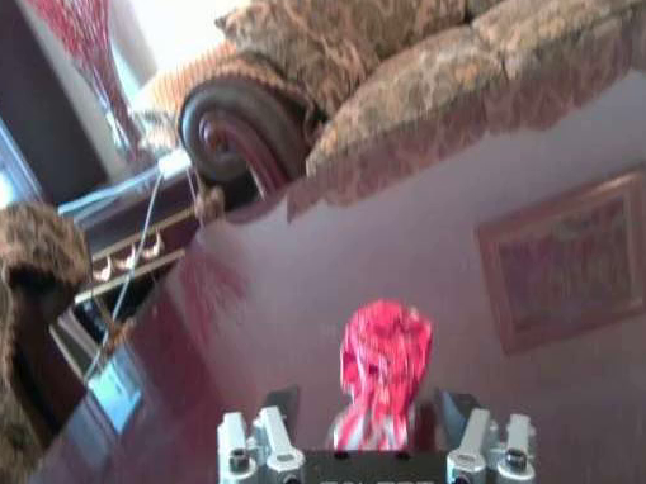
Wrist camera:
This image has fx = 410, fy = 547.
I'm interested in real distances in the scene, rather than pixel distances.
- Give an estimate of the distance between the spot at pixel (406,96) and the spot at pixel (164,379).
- 85.0 centimeters
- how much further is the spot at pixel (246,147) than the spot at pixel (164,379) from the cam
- 78.6 centimeters
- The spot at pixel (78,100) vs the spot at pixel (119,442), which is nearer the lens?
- the spot at pixel (119,442)
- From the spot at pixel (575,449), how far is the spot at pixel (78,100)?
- 259.7 centimeters
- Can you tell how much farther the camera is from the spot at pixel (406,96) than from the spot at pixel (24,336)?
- 25.8 centimeters
